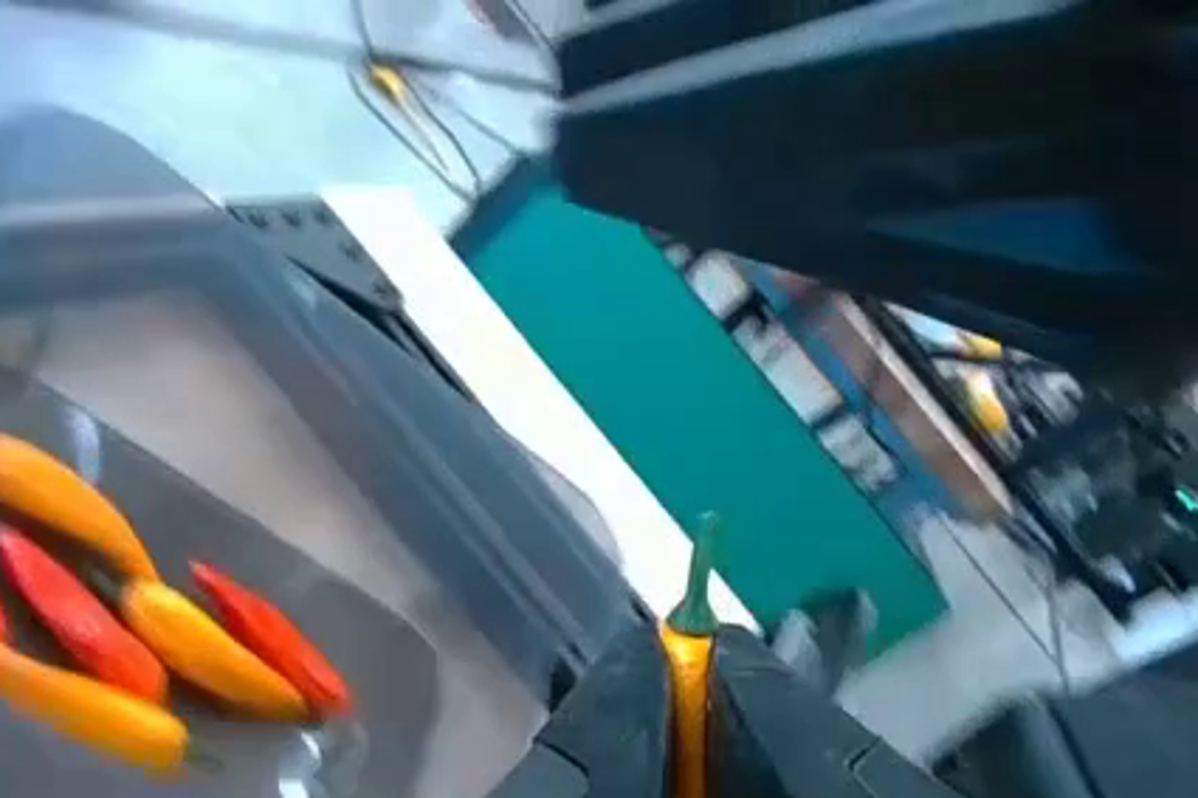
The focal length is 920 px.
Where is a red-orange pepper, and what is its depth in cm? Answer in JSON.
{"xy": [260, 624], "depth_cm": 25.8}
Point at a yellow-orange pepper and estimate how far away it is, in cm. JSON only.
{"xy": [21, 477], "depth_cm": 23.1}
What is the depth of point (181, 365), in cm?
31.0
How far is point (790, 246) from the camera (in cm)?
11.8
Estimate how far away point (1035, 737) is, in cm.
30.9
